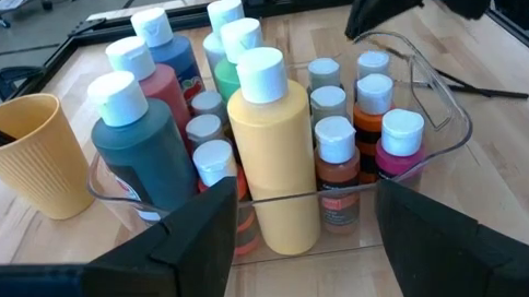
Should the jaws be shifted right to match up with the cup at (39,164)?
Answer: No.
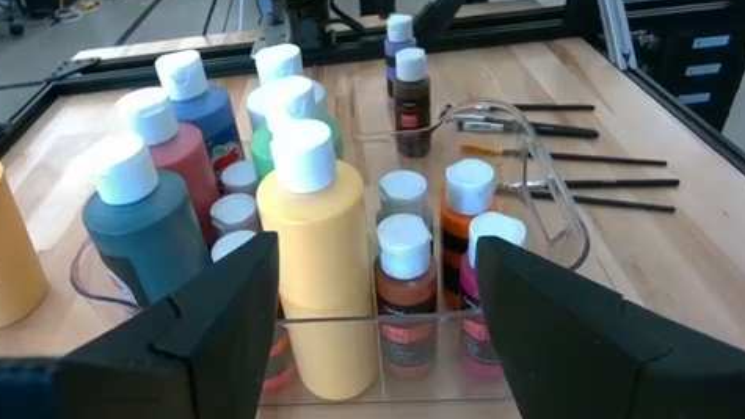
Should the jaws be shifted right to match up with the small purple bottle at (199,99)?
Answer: No.
